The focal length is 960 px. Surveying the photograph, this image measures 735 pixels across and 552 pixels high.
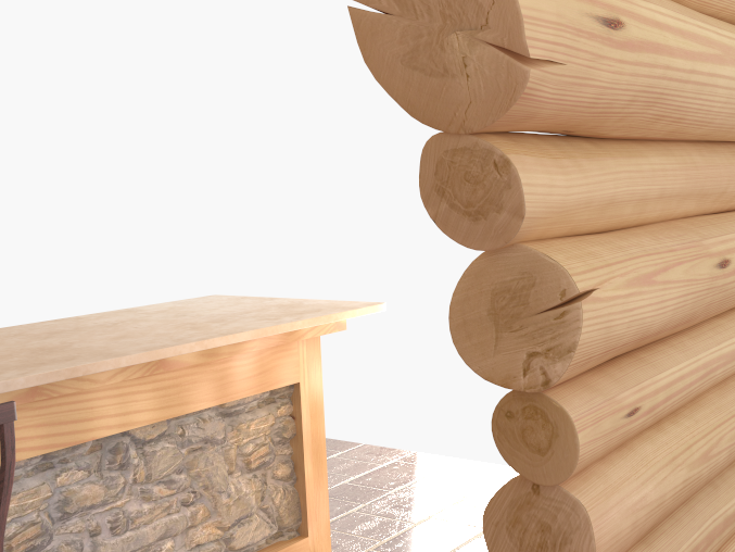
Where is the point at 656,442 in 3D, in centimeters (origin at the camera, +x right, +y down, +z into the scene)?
(106, 61, 348)

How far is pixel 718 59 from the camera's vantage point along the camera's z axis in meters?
3.60

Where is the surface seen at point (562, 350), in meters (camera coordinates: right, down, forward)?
(0.58, 0.22, 2.82)

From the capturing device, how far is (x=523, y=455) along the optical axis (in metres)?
2.99

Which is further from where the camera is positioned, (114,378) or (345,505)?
(345,505)

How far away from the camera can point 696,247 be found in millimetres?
3678

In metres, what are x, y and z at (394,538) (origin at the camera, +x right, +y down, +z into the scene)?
(0.14, 1.37, 4.95)

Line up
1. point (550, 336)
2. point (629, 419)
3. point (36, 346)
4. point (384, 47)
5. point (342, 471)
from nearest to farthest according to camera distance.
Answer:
point (384, 47) → point (550, 336) → point (629, 419) → point (36, 346) → point (342, 471)

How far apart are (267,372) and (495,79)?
6.78ft

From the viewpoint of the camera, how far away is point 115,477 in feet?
11.9

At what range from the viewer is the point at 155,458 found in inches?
149

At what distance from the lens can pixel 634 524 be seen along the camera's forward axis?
10.4 ft

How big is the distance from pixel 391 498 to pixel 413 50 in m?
3.54

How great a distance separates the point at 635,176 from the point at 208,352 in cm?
178

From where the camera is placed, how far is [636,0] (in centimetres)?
310

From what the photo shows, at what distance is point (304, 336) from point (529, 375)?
1.63m

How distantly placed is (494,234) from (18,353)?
1872mm

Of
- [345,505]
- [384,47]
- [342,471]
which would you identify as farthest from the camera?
[342,471]

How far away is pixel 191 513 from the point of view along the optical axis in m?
3.96

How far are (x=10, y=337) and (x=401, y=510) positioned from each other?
2.40 metres

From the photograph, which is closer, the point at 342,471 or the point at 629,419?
the point at 629,419

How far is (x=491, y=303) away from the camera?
2.96 m

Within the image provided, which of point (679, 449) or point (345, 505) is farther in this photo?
point (345, 505)
